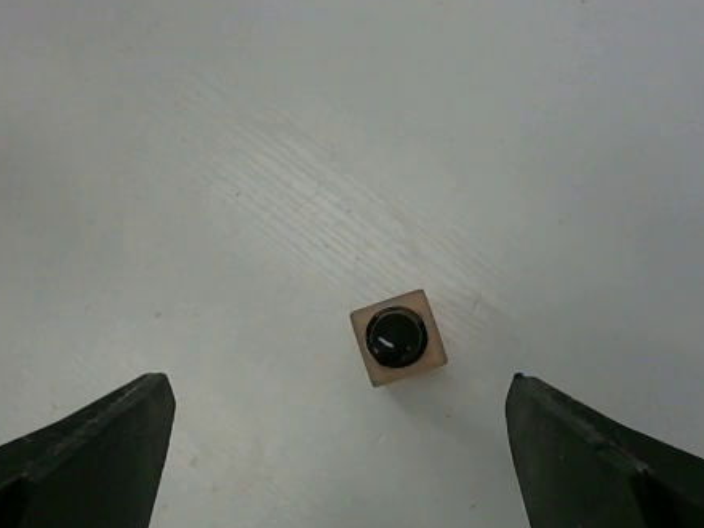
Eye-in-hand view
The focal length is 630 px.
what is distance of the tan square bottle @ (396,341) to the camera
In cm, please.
The camera is 22.4 cm from the tan square bottle @ (396,341).
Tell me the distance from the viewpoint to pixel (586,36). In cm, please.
It's roughly 32.4 cm from the lens.
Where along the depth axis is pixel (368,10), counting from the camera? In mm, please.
337 mm, roughly.
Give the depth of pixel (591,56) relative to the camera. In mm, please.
323 mm, roughly.
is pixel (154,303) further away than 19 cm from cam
yep
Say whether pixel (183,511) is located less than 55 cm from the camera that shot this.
yep
